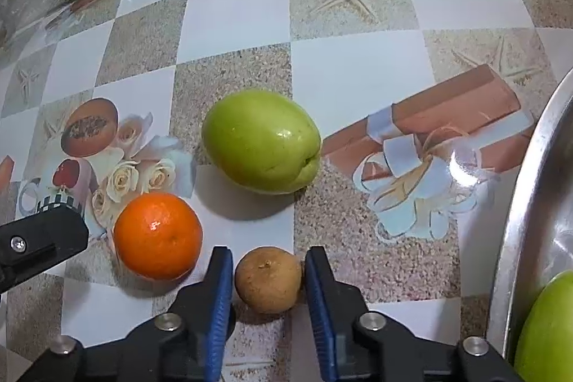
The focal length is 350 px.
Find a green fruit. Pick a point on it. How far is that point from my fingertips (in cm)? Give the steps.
Where the fingertips would meet: pixel (267, 263), depth ≈ 12.9 cm
Green fruit: pixel (261, 141), depth ≈ 11.8 cm
Forward = object depth − fingertip depth = 11.8 − 12.9 = -1.1 cm
Right of the fingertips ≈ -0.2 cm
Down from the fingertips ≈ -4.6 cm
Straight-line distance = √(forward² + right² + down²) = √((-1.1)² + (-0.2)² + (-4.6)²) = 4.7 cm
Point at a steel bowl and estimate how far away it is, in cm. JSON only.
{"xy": [547, 141], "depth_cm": 8.7}
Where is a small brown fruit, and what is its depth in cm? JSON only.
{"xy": [267, 286], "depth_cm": 11.4}
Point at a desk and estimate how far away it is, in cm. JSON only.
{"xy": [351, 74], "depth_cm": 15.2}
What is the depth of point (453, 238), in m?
0.12
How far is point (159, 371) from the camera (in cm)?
6.1
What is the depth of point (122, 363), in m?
0.06
